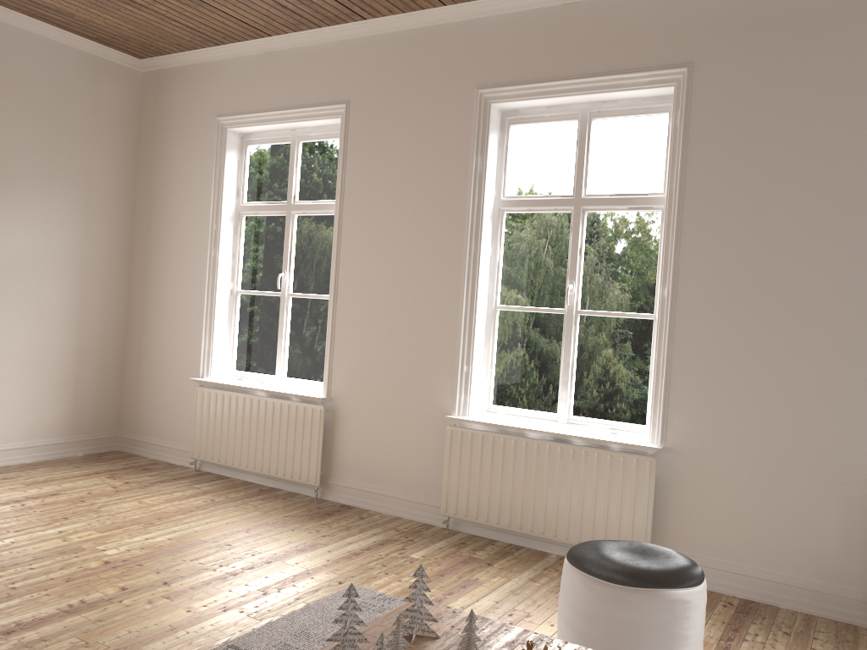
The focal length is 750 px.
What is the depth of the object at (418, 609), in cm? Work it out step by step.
Endpoints: (420, 564), (436, 639)
True span ≈ 22.7 cm
Span in pixels = sqrt((436 - 420)^2 + (639 - 564)^2) = 77 px
Depth = focal length * true span / span in pixels = 750 * 22.7 / 77 = 221.1 cm
